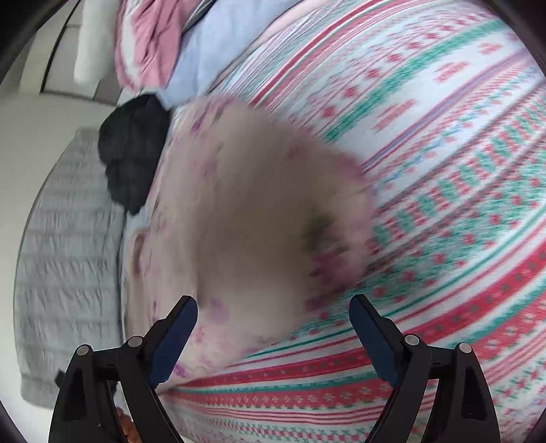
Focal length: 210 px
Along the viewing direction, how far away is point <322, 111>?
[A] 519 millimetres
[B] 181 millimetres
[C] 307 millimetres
[B]
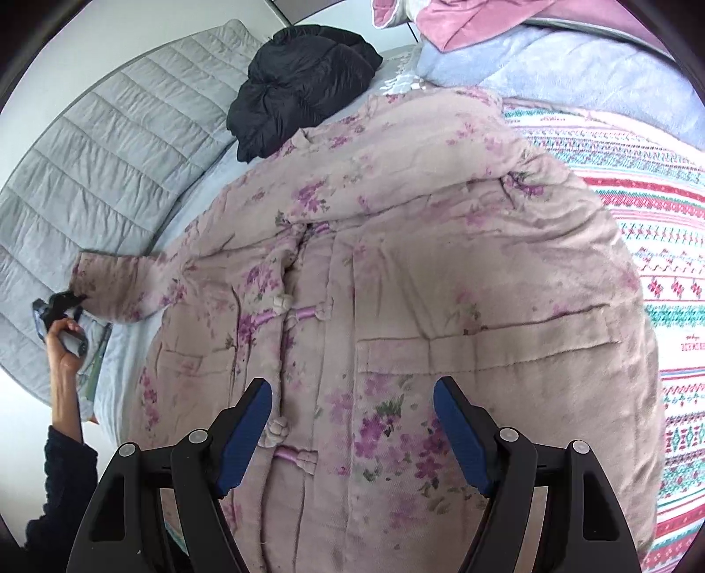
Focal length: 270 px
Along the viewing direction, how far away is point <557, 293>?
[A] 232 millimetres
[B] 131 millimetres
[B]
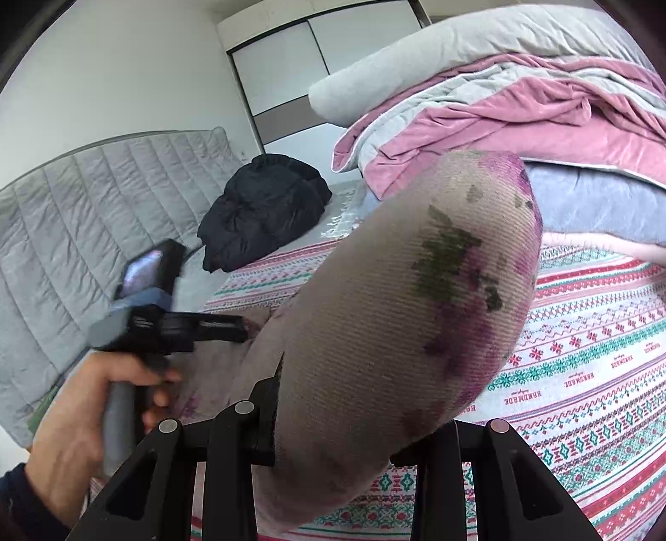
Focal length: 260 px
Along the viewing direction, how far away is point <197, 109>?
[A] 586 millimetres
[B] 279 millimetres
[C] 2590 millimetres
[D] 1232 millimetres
[D]
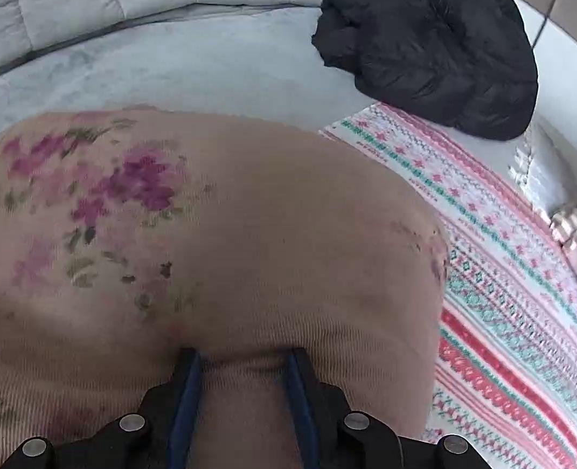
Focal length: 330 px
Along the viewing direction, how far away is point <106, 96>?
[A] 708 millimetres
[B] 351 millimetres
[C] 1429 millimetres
[B]
